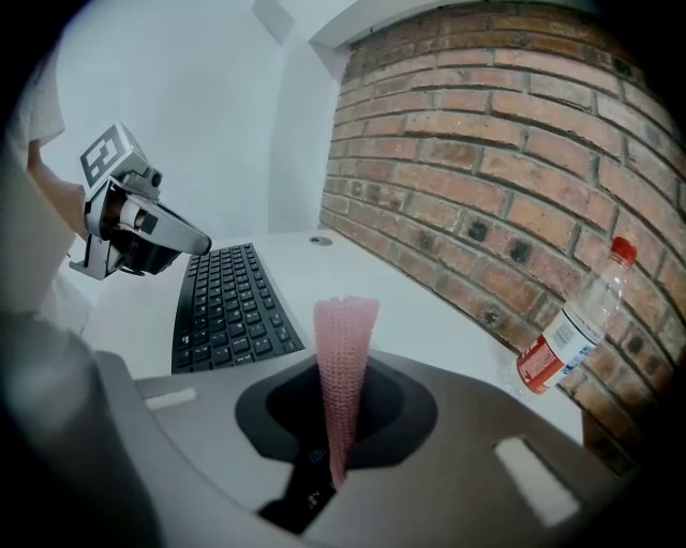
What's the 3D distance point column 446, row 216 to point column 409, row 307 in centimeters? Tell me briefly.

Taking depth into account, point column 446, row 216 and point column 409, row 307 are 18.2 centimetres apart.

Give a pixel on the cloth, and its distance along the optical axis in centimeters.

column 345, row 341, 7.0 centimetres

Tell me the distance from the viewpoint to point column 212, row 222. (Unit: centimeters) Tell me briefly.

Point column 212, row 222 lies at roughly 44.5 centimetres from the camera.

